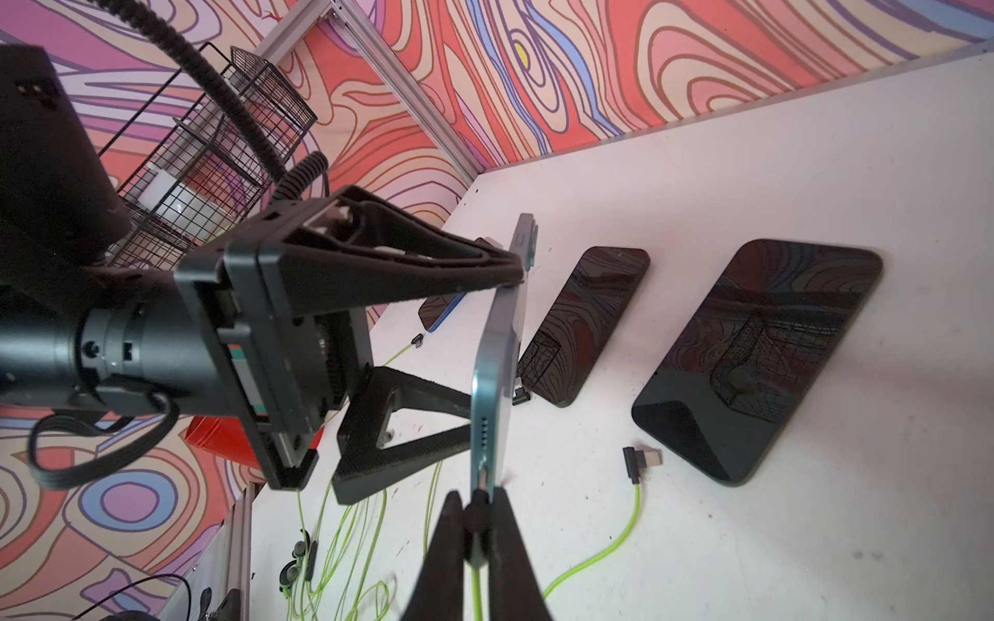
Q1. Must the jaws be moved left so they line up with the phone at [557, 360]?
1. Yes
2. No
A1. 2.

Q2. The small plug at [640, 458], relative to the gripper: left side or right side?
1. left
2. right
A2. 2.

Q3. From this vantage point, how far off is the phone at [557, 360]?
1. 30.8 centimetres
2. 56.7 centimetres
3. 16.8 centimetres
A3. 1.

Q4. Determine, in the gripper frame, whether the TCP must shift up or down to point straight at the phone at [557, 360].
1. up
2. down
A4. 2.

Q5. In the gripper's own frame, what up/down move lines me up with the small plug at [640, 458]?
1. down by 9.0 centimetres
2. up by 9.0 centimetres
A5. 1.

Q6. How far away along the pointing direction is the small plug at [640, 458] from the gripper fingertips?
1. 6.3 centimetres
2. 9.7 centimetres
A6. 2.

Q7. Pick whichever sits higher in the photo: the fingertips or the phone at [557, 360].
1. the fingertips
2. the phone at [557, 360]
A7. 2.

